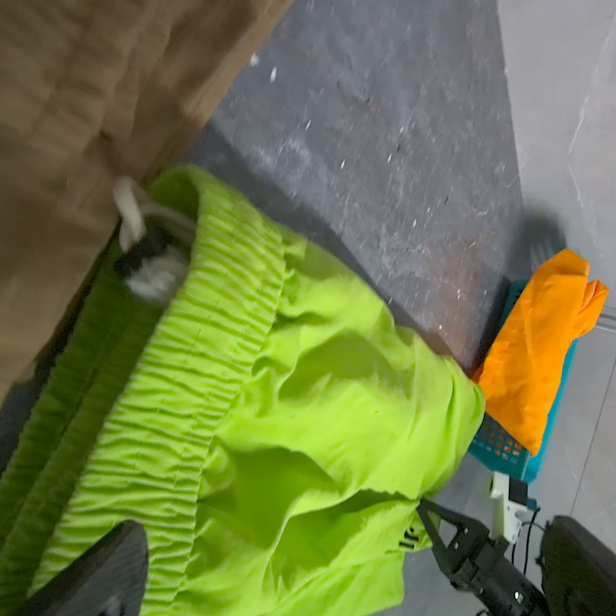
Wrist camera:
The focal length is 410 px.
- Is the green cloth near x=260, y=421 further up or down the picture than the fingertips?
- up
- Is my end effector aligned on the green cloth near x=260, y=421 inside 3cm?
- no
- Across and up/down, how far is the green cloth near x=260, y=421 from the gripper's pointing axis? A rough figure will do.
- left by 4cm and down by 3cm
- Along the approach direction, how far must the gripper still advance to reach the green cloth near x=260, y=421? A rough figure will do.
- approx. 8cm
